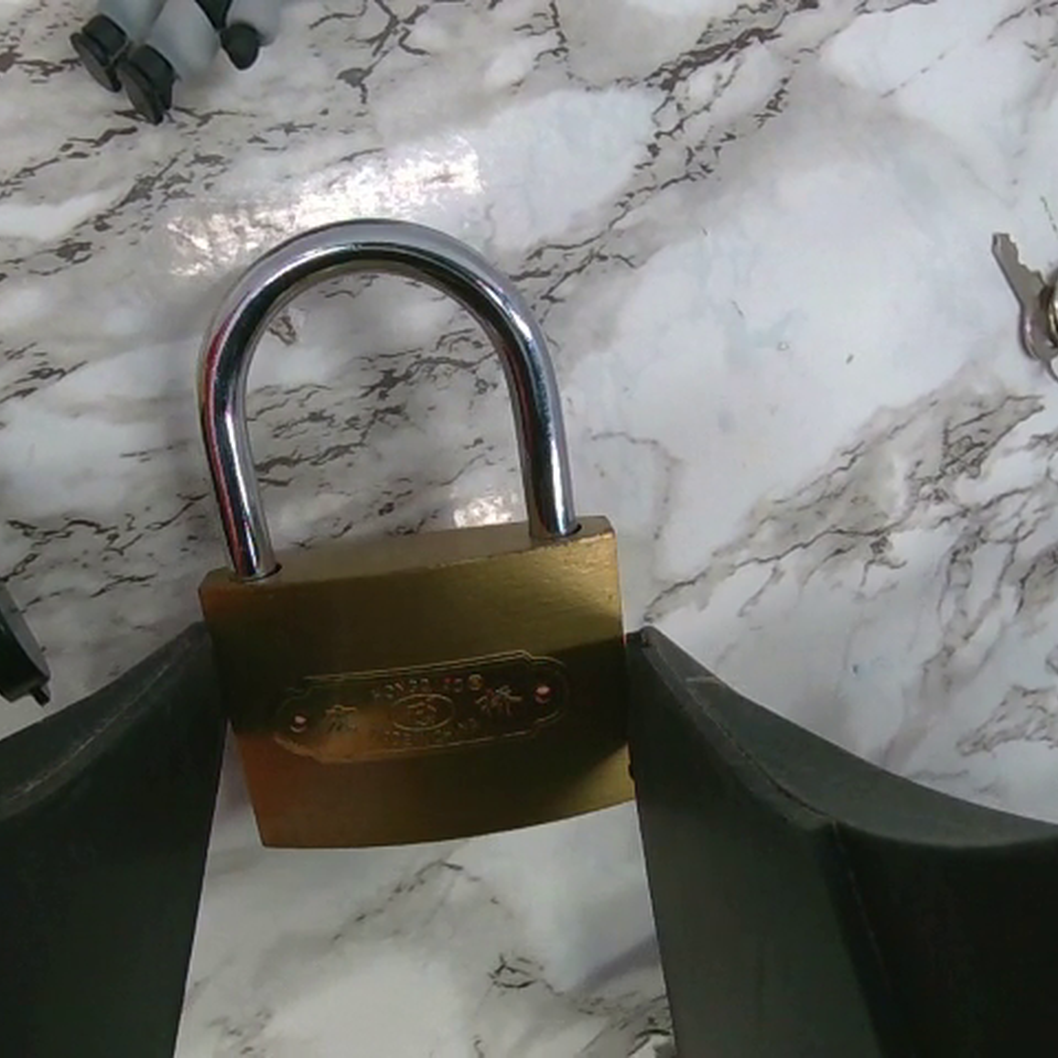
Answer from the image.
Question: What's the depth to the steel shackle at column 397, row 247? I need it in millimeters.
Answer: 122 millimeters or so.

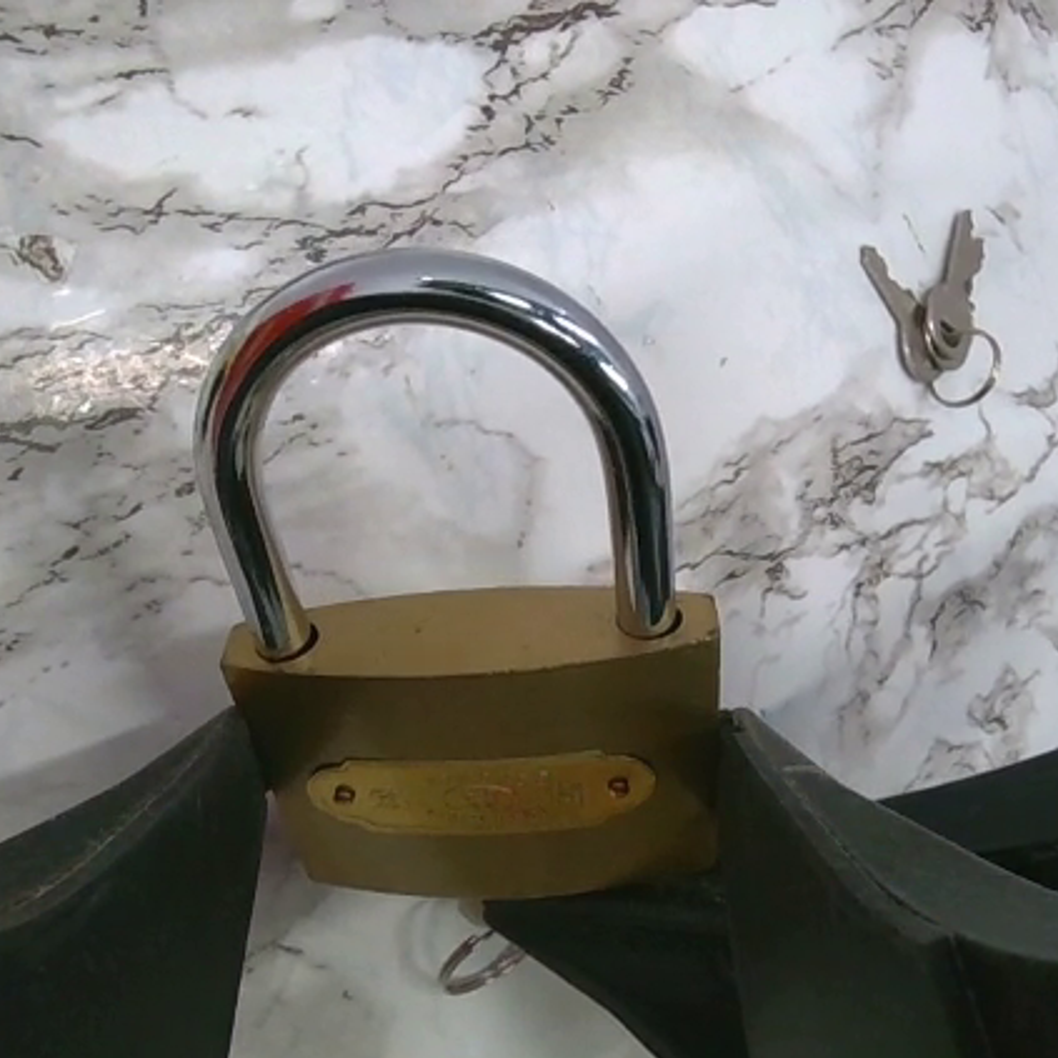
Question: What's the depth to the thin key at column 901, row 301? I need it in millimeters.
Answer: 243 millimeters or so.

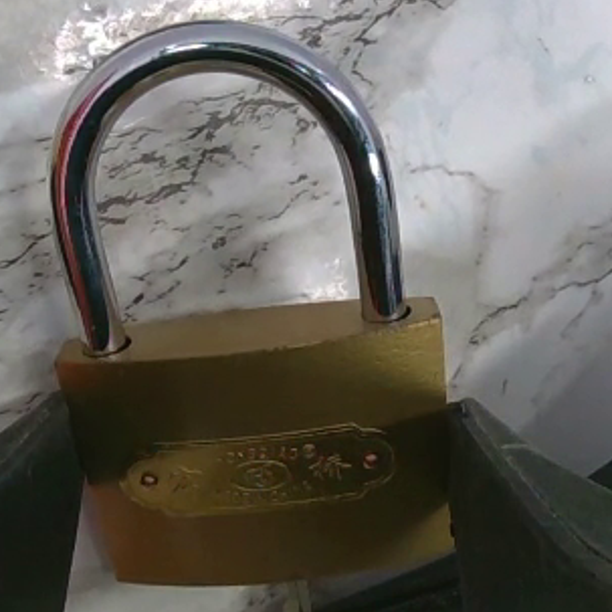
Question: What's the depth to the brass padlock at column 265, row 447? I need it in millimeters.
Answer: 138 millimeters or so.

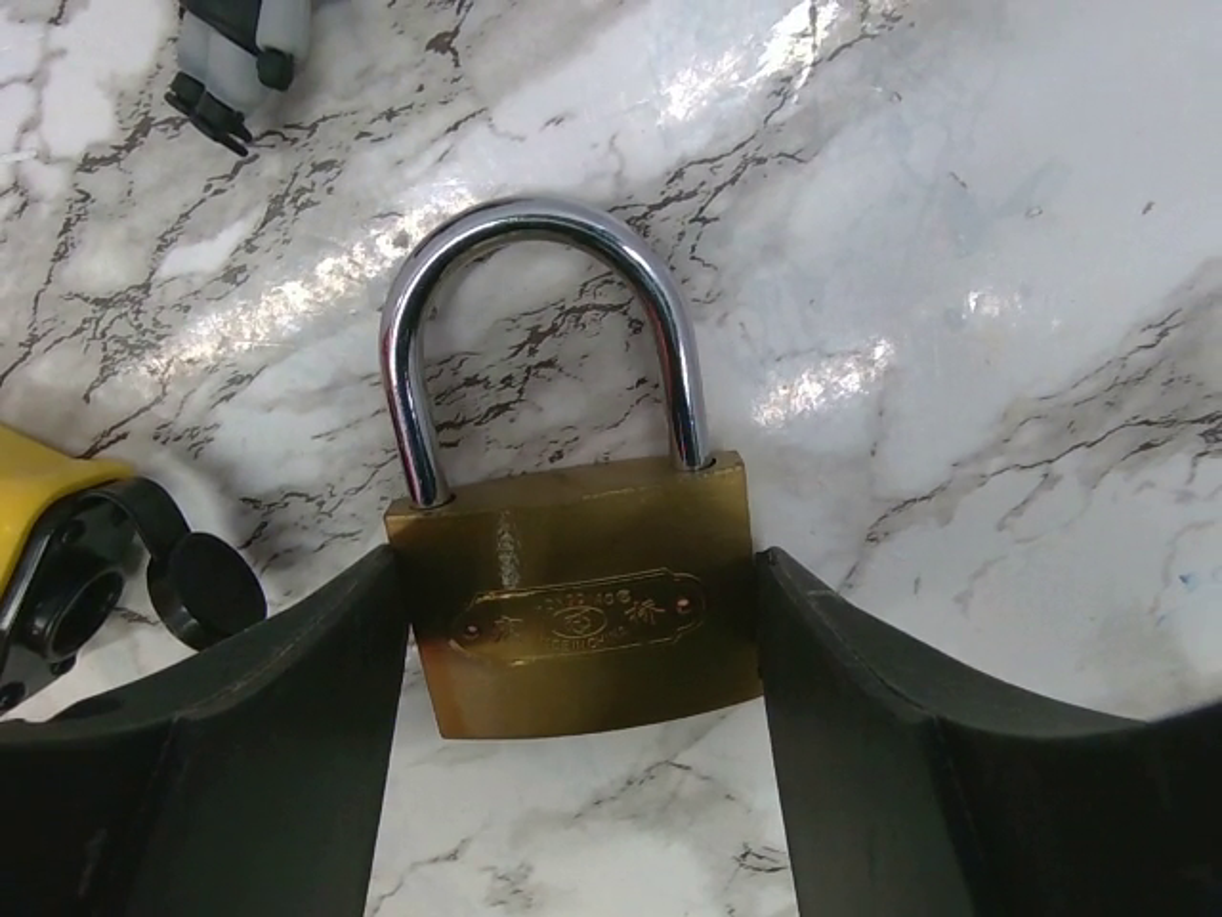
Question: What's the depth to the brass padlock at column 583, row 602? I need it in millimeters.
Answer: 134 millimeters or so.

